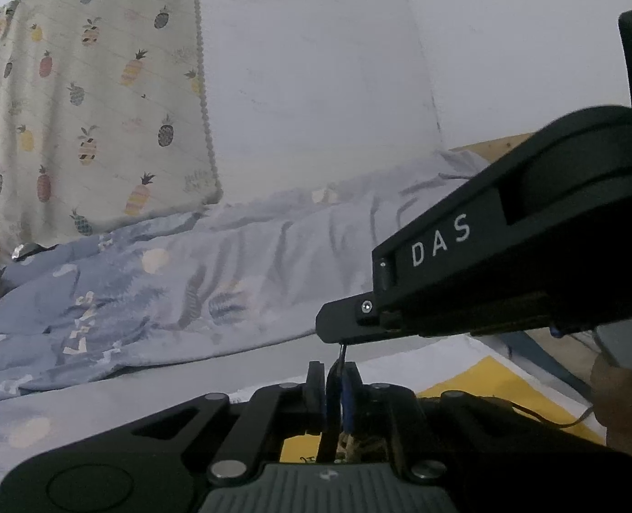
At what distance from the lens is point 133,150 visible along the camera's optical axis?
3.722ft

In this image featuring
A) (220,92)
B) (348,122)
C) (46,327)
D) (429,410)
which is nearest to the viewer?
(429,410)

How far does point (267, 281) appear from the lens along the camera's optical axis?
2.534 ft

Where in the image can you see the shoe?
(357, 446)

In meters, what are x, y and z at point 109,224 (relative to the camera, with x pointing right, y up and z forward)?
(-0.788, 0.137, 1.130)

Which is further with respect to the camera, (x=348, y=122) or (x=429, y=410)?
(x=348, y=122)

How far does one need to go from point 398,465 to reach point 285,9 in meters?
1.70

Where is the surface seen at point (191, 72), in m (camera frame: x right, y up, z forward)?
(-0.508, 0.763, 1.178)

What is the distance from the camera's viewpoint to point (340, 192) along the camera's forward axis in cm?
118.8

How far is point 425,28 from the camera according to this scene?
1.36m

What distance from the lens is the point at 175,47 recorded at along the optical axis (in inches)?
45.11

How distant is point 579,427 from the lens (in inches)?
7.75

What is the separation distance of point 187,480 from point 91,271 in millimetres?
1008

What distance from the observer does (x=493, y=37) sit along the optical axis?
1.00m

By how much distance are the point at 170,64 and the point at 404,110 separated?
105.1 centimetres

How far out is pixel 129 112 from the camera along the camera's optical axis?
43.99 inches

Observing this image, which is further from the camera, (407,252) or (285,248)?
(285,248)

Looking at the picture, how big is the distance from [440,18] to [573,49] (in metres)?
0.75

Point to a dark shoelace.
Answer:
(332,405)
